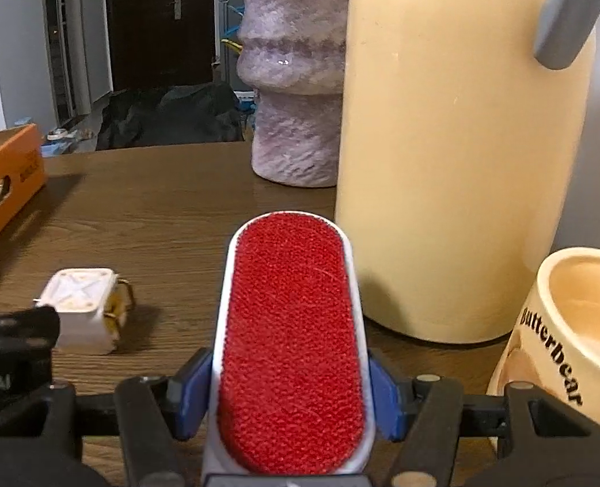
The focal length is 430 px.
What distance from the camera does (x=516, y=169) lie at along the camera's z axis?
0.18m

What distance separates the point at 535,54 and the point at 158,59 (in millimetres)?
4767

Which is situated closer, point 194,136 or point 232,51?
point 194,136

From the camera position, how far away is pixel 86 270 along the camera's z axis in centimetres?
23.1

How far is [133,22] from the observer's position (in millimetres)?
3924

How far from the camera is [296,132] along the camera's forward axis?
38.4cm

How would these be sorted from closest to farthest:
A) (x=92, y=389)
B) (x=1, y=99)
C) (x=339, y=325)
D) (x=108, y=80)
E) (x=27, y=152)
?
(x=339, y=325), (x=92, y=389), (x=27, y=152), (x=1, y=99), (x=108, y=80)

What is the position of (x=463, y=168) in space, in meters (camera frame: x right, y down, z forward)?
(0.074, -0.034, 0.182)

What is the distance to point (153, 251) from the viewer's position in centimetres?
31.0

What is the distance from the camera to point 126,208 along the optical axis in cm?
37.4

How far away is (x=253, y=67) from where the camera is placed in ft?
1.17

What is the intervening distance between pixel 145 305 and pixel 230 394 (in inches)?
6.36

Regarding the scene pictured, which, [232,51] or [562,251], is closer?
[562,251]

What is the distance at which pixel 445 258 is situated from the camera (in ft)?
0.68

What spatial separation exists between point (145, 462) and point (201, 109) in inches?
58.38

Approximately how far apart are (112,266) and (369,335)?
18.8 centimetres

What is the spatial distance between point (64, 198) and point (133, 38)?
14.784ft

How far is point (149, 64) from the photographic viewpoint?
165.35 inches

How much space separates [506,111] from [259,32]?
9.55 inches

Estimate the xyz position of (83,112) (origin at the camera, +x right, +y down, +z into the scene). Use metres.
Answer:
(-2.032, -1.251, 3.548)

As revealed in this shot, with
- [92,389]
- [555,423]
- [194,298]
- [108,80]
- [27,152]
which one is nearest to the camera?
[555,423]

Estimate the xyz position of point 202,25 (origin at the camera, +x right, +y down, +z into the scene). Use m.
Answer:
(-1.024, -2.334, 4.068)

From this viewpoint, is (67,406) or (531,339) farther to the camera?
(531,339)
